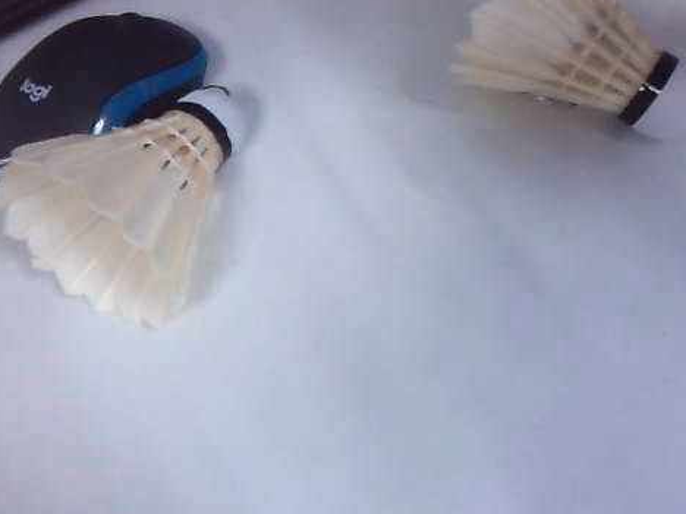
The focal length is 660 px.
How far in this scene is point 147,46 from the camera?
0.258 metres

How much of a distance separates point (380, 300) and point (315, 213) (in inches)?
1.71

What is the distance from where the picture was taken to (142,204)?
20.5 centimetres

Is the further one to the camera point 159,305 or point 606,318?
point 159,305

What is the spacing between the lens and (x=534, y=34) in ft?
0.785

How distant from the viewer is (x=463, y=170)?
9.70 inches

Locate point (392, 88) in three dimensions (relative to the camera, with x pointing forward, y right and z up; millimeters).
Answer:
(270, 20, 67)

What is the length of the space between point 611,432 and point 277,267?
12.2 centimetres

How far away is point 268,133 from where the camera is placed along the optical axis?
26.6 centimetres

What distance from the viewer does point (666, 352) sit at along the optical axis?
0.667 ft

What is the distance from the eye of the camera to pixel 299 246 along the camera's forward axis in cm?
23.9

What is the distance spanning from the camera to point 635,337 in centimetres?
20.7

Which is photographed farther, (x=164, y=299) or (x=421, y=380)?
(x=164, y=299)

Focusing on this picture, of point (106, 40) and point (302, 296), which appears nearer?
point (302, 296)

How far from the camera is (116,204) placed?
19.6cm

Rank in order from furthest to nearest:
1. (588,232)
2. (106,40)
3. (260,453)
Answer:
(106,40), (588,232), (260,453)

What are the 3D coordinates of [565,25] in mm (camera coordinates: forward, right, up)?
(232, 77, 80)

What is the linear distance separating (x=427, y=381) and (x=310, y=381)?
0.124ft

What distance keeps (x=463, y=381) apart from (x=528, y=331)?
0.090ft

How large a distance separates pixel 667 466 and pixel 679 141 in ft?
0.394

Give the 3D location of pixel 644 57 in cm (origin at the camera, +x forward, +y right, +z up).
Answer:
(22.9, 10.4, 6.9)

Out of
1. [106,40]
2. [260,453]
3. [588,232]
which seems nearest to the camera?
[260,453]

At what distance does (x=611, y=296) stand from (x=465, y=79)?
10.2cm
